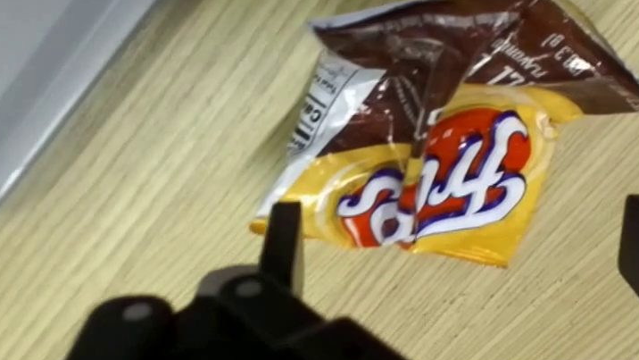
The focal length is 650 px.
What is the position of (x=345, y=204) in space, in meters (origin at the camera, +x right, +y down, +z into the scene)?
(0.009, 0.008, 0.228)

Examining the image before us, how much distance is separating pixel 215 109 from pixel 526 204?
0.410ft

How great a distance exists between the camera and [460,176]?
0.238 meters

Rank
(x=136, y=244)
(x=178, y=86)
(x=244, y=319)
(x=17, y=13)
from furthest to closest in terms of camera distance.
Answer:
(x=136, y=244), (x=178, y=86), (x=17, y=13), (x=244, y=319)

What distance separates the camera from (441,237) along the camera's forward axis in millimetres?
251

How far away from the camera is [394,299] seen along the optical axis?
287 mm

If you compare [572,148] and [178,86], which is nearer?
[178,86]

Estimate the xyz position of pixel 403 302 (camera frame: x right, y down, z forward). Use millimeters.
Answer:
(37, 54, 289)

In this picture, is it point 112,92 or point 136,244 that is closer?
point 112,92

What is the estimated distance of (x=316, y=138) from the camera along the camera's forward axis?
0.734ft

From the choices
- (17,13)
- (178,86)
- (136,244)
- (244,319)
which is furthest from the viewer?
(136,244)

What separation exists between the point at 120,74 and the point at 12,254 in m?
0.086

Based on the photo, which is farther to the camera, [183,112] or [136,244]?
[136,244]

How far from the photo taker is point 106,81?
0.744ft

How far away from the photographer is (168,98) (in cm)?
23.2

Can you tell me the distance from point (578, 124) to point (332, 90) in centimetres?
10.5

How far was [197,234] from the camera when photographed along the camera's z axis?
260mm

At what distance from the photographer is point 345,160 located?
0.727 ft

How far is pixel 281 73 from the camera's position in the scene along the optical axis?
23.2 cm

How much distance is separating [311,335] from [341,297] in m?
0.191

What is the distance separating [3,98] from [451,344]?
213mm

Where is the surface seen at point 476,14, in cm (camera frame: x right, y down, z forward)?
(4.3, -4.5, 17.6)

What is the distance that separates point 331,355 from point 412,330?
0.708 feet
